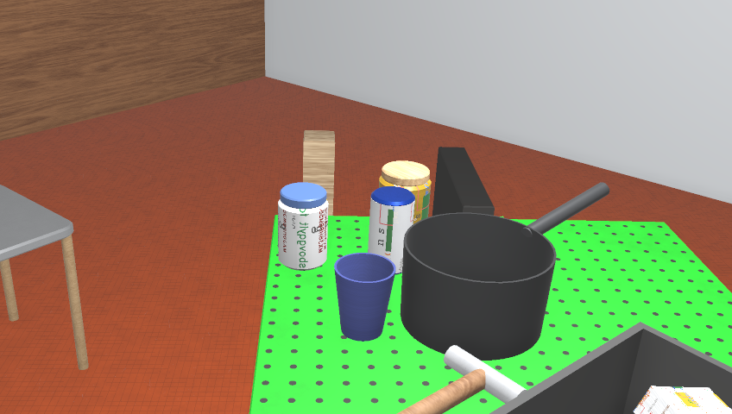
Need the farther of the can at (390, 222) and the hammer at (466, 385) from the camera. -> can
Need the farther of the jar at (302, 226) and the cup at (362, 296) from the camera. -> jar
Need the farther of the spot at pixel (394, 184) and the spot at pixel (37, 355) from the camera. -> spot at pixel (37, 355)
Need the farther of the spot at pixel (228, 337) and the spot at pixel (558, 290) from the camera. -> spot at pixel (228, 337)
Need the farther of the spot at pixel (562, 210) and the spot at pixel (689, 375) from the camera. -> spot at pixel (562, 210)
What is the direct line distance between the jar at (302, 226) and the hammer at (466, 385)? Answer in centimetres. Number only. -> 36.0
